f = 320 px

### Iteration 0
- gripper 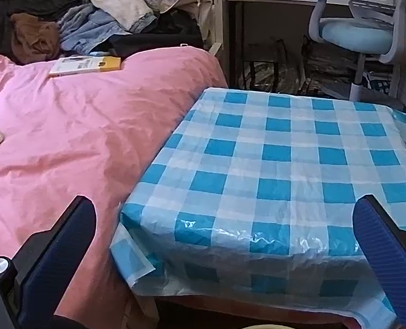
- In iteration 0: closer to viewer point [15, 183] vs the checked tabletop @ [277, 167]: point [15, 183]
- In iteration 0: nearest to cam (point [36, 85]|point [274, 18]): point [36, 85]

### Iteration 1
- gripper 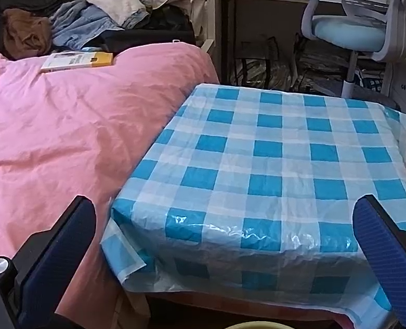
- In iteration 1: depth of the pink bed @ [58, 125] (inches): 24
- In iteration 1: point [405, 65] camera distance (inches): 46
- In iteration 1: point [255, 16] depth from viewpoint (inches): 70
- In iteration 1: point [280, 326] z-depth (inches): 19
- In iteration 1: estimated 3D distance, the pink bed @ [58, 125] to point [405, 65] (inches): 53
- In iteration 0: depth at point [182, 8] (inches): 47
